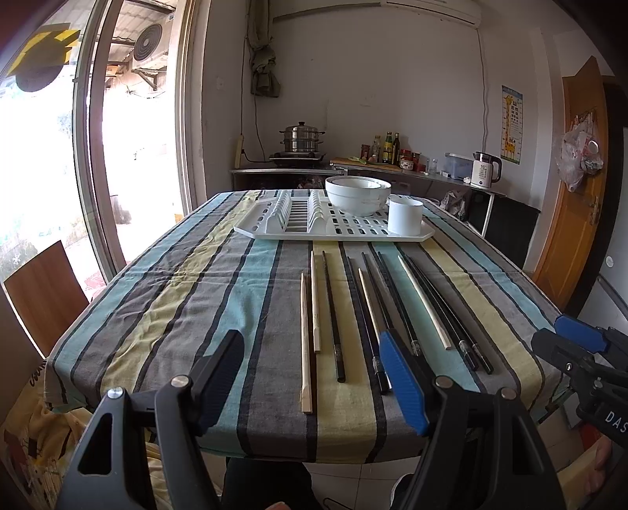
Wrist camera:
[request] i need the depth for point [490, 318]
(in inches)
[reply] ~9.6 in
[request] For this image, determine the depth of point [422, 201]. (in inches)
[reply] ~28.6 in
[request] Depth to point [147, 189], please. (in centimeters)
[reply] ~204.9 cm
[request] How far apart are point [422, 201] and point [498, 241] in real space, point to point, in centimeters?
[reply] ~141.0 cm
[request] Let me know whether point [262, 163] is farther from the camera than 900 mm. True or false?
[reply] True
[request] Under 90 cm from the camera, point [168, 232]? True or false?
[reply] True
